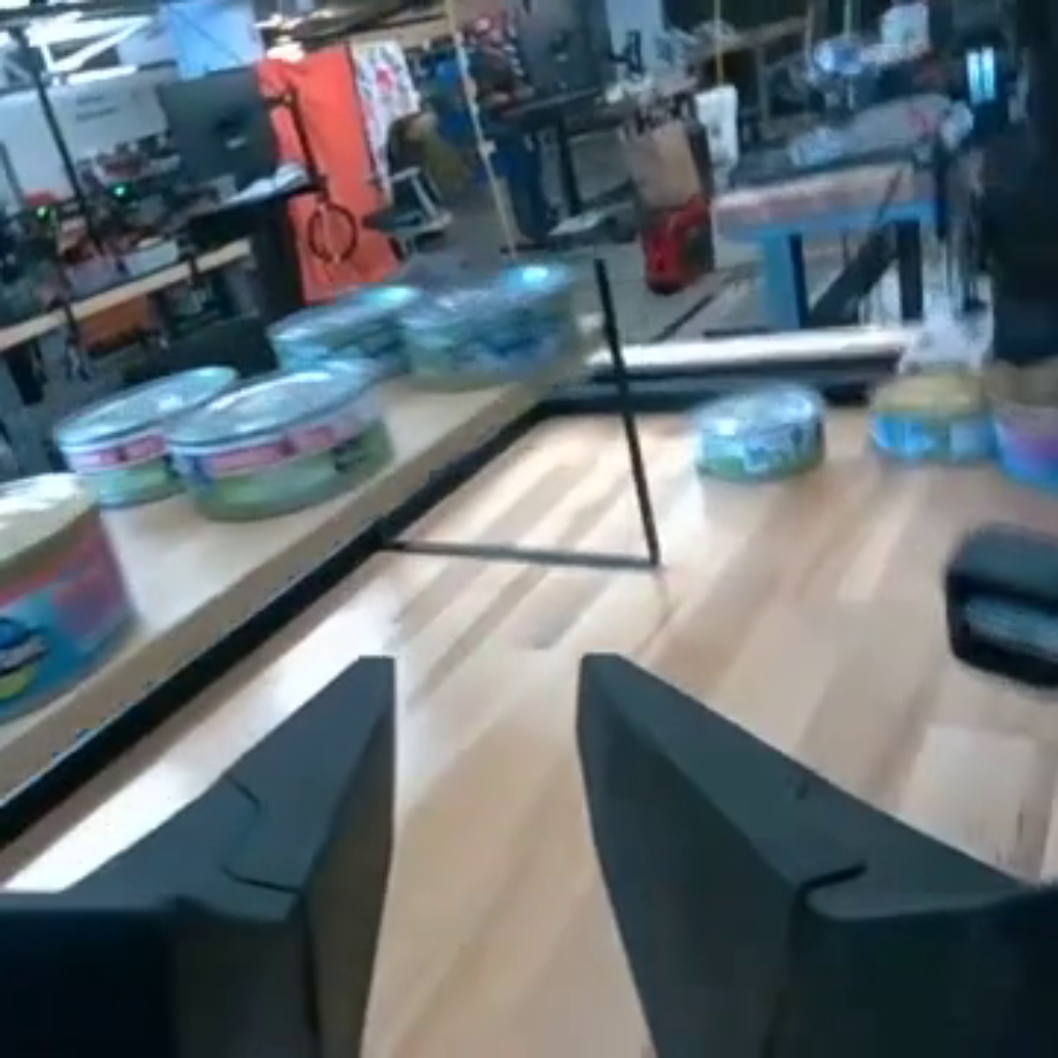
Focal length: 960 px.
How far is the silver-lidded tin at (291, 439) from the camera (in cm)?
36.3
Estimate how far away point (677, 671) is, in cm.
44.3
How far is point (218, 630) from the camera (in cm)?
29.8
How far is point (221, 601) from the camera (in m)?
0.299
